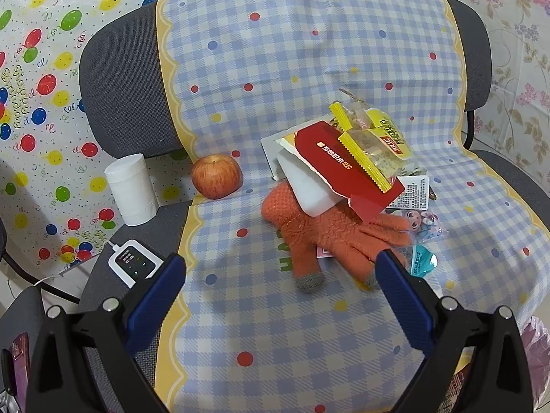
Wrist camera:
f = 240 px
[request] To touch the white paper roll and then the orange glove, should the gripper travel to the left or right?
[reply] right
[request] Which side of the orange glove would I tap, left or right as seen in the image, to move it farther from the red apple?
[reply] left
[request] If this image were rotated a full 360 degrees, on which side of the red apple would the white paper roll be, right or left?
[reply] left
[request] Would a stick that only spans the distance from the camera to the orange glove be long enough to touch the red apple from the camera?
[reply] no
